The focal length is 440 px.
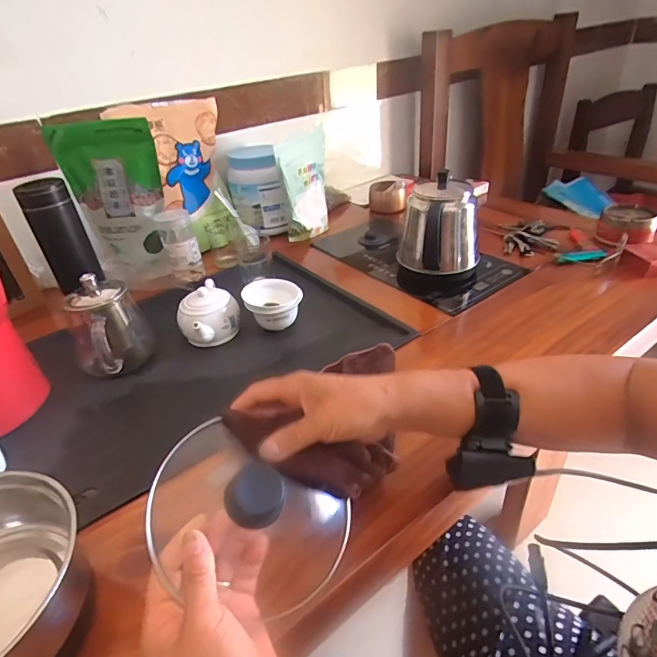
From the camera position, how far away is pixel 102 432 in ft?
1.61

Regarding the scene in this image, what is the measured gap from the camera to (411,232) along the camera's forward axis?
619 mm

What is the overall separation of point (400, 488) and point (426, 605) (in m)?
0.23

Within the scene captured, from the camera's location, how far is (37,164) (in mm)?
692

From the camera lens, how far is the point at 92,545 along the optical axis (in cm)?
37.8

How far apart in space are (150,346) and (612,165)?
0.89 meters

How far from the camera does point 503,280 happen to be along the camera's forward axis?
0.63m

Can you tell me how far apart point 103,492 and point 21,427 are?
15.8 centimetres

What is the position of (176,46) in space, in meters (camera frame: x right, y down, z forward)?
(-0.374, -0.693, 1.075)

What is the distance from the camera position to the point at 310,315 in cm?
62.5

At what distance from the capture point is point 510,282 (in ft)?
2.06

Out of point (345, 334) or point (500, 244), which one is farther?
point (500, 244)

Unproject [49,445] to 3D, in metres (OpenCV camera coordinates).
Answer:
(-0.307, 0.129, 0.481)

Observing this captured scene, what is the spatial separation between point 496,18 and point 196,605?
69.8 cm

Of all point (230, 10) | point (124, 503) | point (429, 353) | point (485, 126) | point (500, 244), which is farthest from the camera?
point (230, 10)

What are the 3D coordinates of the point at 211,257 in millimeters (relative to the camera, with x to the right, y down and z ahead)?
(-201, -121, 746)

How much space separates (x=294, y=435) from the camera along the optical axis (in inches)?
13.33

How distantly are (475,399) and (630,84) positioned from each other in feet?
2.58

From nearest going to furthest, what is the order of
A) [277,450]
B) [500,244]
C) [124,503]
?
1. [277,450]
2. [124,503]
3. [500,244]

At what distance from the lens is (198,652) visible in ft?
0.82

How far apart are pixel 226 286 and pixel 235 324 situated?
0.15 metres

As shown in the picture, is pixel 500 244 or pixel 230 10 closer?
pixel 500 244
